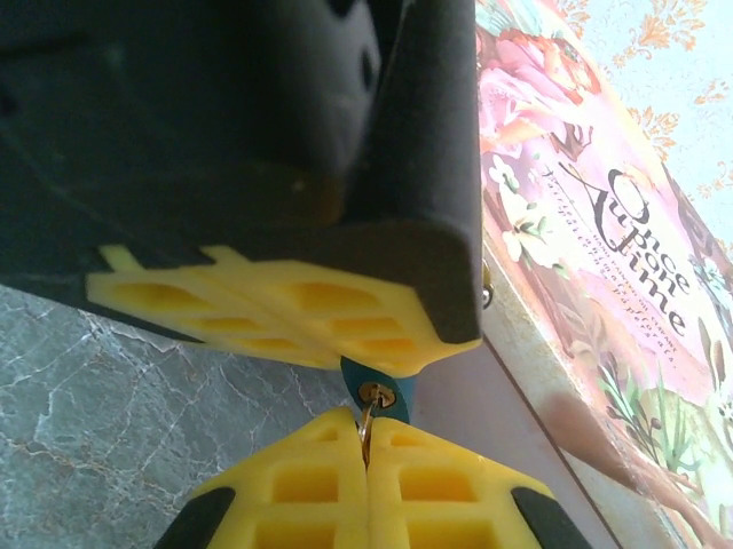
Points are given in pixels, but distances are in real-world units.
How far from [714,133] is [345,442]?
0.45 meters

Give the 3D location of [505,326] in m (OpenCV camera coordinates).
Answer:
(0.035, 0.014, 0.116)

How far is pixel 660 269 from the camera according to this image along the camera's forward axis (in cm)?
17.0

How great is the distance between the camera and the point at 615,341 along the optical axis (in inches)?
5.10

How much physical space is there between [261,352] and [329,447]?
0.02 m

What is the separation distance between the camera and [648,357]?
0.14 m

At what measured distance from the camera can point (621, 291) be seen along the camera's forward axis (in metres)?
0.14

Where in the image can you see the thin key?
(368, 413)

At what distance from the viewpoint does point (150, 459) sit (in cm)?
12.6

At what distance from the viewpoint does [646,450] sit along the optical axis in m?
0.12

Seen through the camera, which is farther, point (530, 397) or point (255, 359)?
point (255, 359)

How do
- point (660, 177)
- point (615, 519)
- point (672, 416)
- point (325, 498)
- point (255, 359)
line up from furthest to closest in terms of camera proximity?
point (660, 177) → point (255, 359) → point (672, 416) → point (615, 519) → point (325, 498)

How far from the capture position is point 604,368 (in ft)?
0.39

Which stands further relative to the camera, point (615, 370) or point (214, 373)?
point (214, 373)

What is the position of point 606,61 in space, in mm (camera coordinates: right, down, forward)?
(222, -198, 419)

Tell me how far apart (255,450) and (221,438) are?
0.01 metres

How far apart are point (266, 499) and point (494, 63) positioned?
0.16 meters

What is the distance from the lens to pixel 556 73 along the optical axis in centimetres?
19.5
